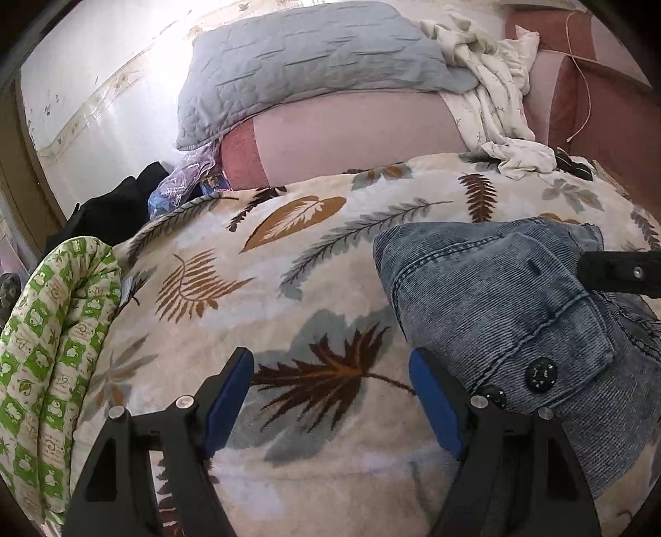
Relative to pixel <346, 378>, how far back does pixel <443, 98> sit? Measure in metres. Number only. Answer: 0.204
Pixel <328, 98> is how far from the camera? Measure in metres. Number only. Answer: 0.409
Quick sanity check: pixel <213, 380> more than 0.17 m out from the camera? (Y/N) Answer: N
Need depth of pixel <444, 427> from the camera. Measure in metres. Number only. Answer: 0.071
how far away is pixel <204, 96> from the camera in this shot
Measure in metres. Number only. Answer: 0.356
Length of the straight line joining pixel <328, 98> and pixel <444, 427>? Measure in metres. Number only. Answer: 0.543
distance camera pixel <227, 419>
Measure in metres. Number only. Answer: 0.077
